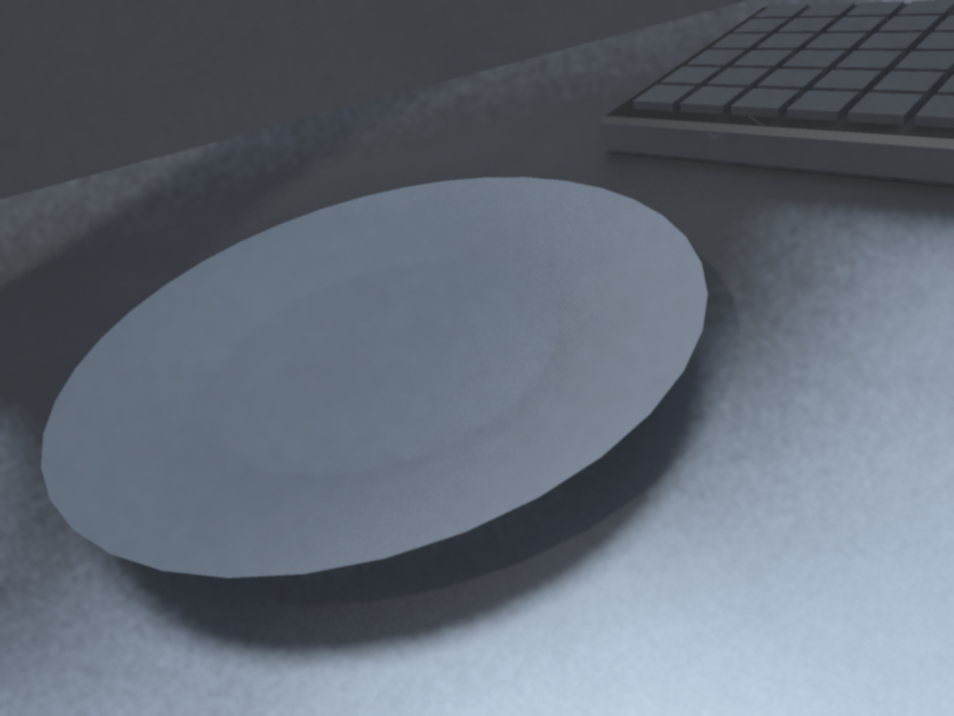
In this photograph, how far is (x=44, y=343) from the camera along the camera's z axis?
281mm

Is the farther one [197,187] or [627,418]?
[197,187]

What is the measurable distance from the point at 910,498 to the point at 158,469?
15.5 cm

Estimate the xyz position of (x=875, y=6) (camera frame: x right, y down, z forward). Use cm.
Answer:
(15.7, -13.8, 32.9)

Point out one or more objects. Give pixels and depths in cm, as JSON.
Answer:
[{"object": "plate", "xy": [374, 377], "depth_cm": 21.4}]

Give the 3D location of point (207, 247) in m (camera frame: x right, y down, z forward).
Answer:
(-0.103, -0.042, 0.319)

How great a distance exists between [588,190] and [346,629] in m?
0.153

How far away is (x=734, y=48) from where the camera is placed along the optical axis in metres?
0.326

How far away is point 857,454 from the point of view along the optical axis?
16.2cm

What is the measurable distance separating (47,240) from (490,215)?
0.218 metres

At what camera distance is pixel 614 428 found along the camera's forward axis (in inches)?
6.39

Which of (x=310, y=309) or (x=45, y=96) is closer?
(x=310, y=309)

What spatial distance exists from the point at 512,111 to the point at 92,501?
10.15 inches

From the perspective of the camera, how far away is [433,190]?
11.07 inches

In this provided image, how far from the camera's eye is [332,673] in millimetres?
147

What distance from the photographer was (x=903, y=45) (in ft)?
0.947

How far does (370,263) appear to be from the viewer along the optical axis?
26.5cm

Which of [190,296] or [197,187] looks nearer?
[190,296]
